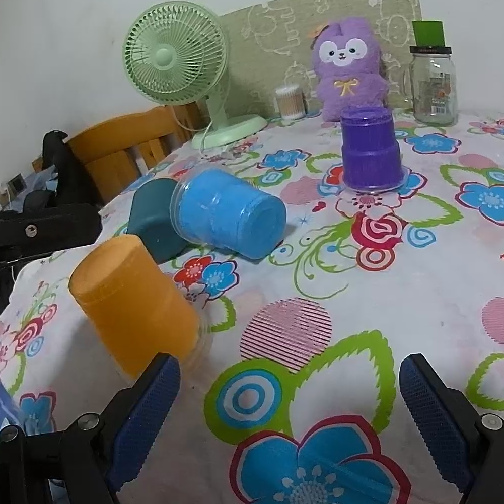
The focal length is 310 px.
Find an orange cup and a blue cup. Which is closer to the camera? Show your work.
Orange cup: pixel (136, 309), depth ≈ 15.1 cm
Blue cup: pixel (217, 209), depth ≈ 23.3 cm
Compare the depths: 15.1 < 23.3
Closer to the camera: orange cup
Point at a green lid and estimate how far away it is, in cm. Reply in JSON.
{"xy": [430, 34], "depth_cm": 34.0}
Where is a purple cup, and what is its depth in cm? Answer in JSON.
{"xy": [371, 150], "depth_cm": 27.3}
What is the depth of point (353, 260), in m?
0.232
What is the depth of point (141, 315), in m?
0.154
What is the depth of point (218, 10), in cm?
50.7
